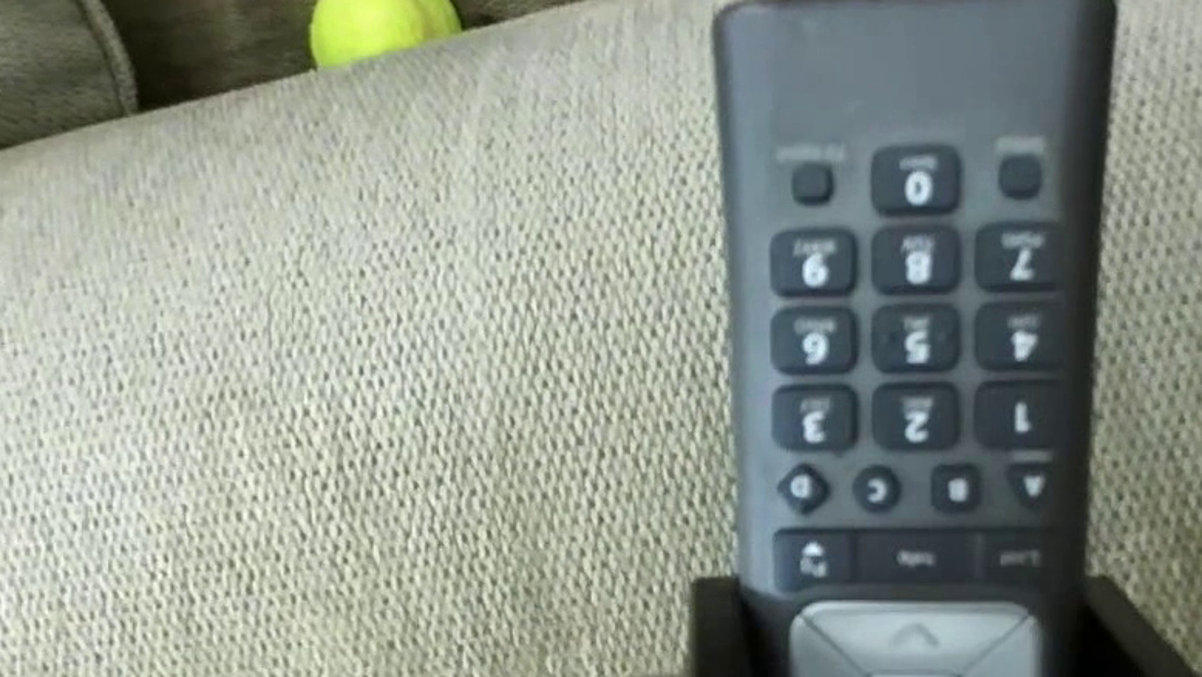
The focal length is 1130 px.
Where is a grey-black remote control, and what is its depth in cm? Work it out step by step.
Pixel: (913, 356)
Opposite edges: (735, 449), (1088, 434)
Size in the image = √((1088 − 735)² + (449 − 434)²) = 353 px
True size ≈ 4.6 cm
Distance from the camera = focal length × true size / size in the image = 1130 × 4.6 / 353 = 14.7 cm
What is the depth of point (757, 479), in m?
0.153
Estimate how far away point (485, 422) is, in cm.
26.1
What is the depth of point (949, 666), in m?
0.151
